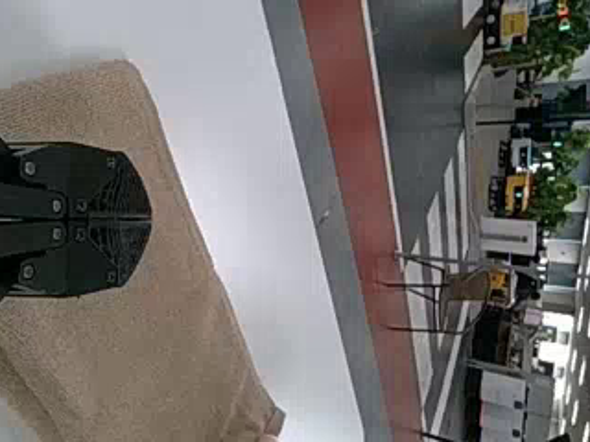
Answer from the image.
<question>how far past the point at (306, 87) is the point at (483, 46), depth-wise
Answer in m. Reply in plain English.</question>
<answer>Approximately 5.77 metres.</answer>
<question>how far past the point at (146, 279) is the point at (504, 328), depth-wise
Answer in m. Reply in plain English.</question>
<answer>Approximately 8.70 metres.</answer>
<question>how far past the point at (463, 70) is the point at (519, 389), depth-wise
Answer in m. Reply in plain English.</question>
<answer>Approximately 1.46 metres.</answer>
